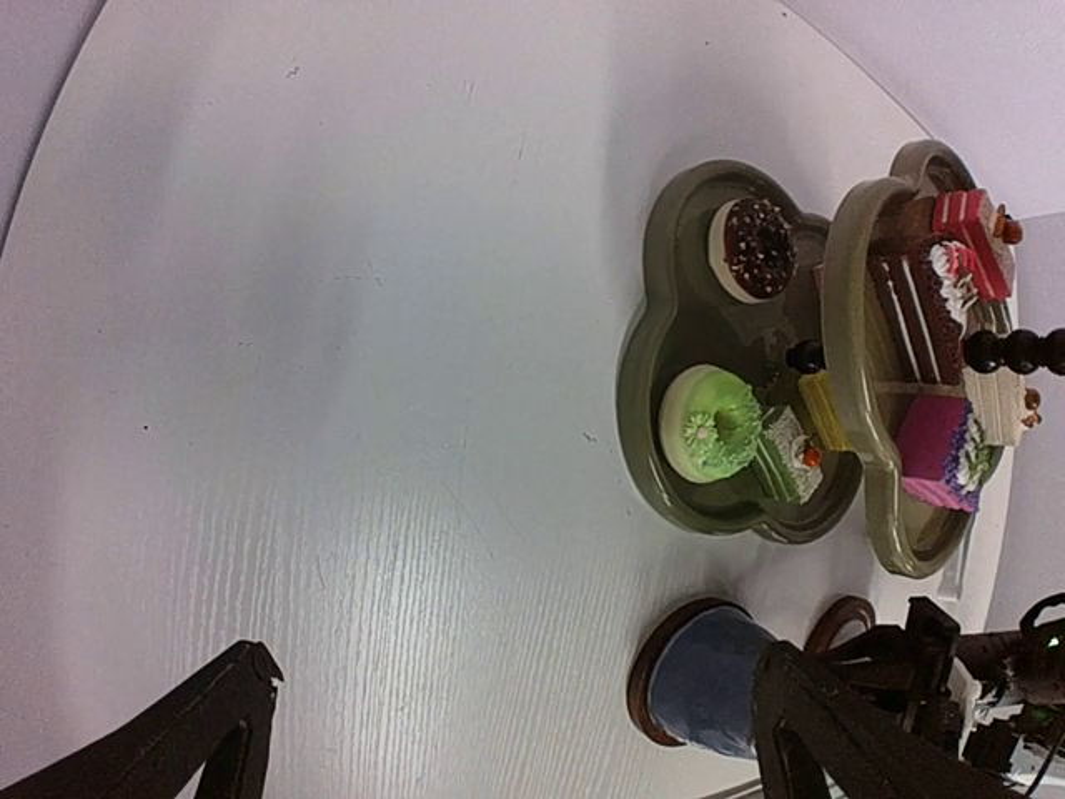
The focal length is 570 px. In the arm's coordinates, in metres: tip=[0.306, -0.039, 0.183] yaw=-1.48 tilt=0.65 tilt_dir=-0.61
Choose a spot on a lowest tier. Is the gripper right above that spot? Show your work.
Lowest tier: pixel (651, 358)
Going straight down, the gripper lands at: (347, 515)
Offset right in the picture ≈ 0.162 m
Offset up in the picture ≈ 0.079 m
Picture right, in the arm's axes = (cos(yaw), sin(yaw)) = (cos(-1.48), sin(-1.48)) = (0.091, -0.996)
Picture up, in the arm's axes = (-sin(yaw), cos(yaw)) = (0.996, 0.091)
Move = offset right · picture right + offset up · picture up = 0.162 · (0.091, -0.996) + 0.079 · (0.996, 0.091) = (0.093, -0.154) m
Target = tip + move = (0.306, -0.039) + (0.093, -0.154) = (0.399, -0.193) m
Length of the move = √(0.093² + (-0.154)²) = 0.180 m
Lined up (within 0.02 m)? 0.180 ≥ 0.02, so no
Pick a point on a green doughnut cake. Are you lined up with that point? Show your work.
Green doughnut cake: pixel (716, 423)
Going straight down, the gripper lands at: (347, 515)
Offset right in the picture ≈ 0.207 m
Offset up in the picture ≈ 0.041 m
Picture right, in the arm's axes = (cos(yaw), sin(yaw)) = (cos(-1.48), sin(-1.48)) = (0.091, -0.996)
Picture up, in the arm's axes = (-sin(yaw), cos(yaw)) = (0.996, 0.091)
Move = offset right · picture right + offset up · picture up = 0.207 · (0.091, -0.996) + 0.041 · (0.996, 0.091) = (0.060, -0.202) m
Target = tip + move = (0.306, -0.039) + (0.060, -0.202) = (0.366, -0.241) m
Length of the move = √(0.060² + (-0.202)²) = 0.211 m
Lined up (within 0.02 m)? 0.211 ≥ 0.02, so no
